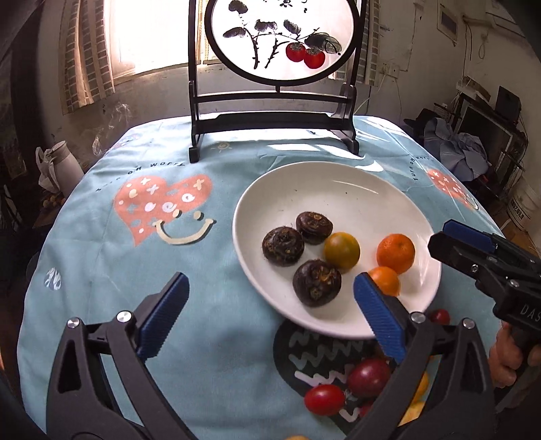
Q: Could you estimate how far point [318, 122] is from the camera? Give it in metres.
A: 0.436m.
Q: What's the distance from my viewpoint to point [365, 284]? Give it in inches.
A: 3.8in.
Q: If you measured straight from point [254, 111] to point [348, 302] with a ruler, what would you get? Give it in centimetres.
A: 38.9cm.
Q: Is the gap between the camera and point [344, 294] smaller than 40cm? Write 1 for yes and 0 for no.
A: 1
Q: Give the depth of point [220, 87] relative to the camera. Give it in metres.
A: 0.856m.
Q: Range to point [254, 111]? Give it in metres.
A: 0.400m.
